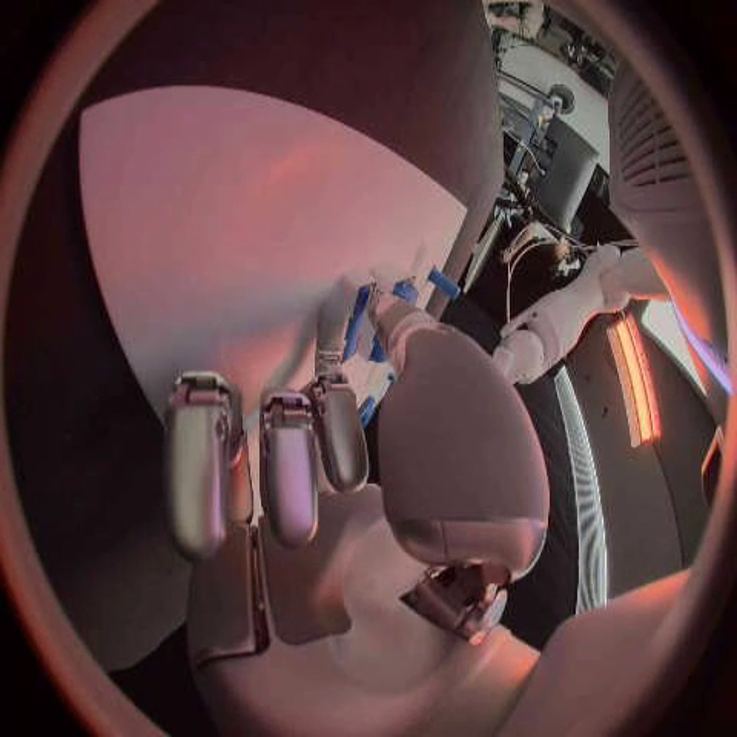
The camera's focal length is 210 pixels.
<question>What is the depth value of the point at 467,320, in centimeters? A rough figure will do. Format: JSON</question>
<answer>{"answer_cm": 216}</answer>
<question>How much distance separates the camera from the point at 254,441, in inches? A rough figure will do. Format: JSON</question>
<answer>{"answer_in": 5}</answer>
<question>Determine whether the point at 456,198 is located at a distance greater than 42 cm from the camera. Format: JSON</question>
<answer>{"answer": false}</answer>
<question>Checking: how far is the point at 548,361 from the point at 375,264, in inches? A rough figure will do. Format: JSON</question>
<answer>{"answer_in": 16}</answer>
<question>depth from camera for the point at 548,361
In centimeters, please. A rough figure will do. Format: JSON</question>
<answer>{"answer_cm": 32}</answer>
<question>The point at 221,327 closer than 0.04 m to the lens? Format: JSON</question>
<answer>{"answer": false}</answer>
